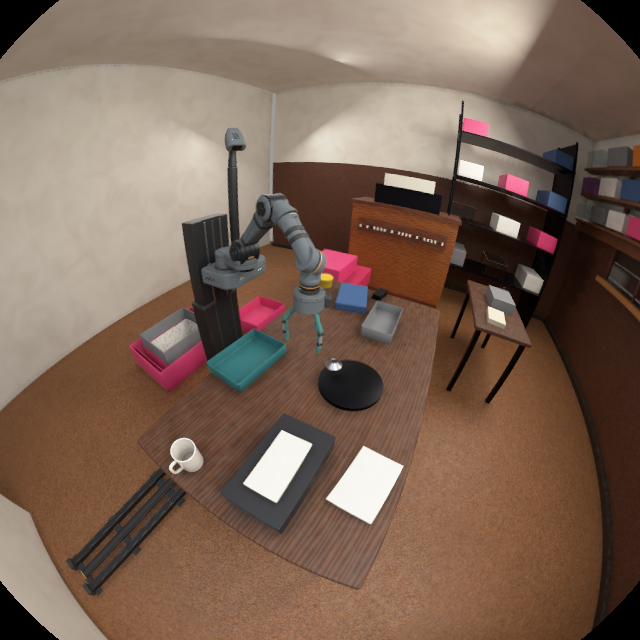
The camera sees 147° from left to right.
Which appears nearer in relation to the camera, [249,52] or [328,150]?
[249,52]

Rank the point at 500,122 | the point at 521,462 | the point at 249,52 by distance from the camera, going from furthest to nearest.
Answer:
the point at 500,122
the point at 249,52
the point at 521,462

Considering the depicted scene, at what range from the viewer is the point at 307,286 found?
0.733 m

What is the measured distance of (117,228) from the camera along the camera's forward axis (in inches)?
82.74

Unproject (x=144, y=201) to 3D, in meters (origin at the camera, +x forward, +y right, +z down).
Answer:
(2.300, -2.173, -1.467)

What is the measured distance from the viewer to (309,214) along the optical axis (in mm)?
4215

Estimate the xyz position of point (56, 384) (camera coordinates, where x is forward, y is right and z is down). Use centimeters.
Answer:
(145.8, -271.4, 66.4)

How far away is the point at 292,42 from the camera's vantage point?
57.86 inches

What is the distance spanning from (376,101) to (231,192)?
3393 millimetres

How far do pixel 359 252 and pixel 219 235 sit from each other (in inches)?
83.88

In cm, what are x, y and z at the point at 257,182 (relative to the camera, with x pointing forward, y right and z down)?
(402.4, -115.6, -254.3)

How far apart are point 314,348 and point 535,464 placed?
6.490ft

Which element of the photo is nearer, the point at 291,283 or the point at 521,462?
the point at 521,462

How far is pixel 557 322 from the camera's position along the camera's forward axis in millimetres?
2629

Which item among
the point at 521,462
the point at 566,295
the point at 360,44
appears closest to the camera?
the point at 521,462

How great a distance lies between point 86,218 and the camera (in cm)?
168.4

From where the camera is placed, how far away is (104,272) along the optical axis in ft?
6.954

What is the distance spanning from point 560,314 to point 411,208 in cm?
294.9

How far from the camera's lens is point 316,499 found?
1.900ft

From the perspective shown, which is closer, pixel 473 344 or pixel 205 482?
pixel 205 482

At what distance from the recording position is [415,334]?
4.174 feet

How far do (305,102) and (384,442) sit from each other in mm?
4773

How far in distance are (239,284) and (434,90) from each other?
3917mm
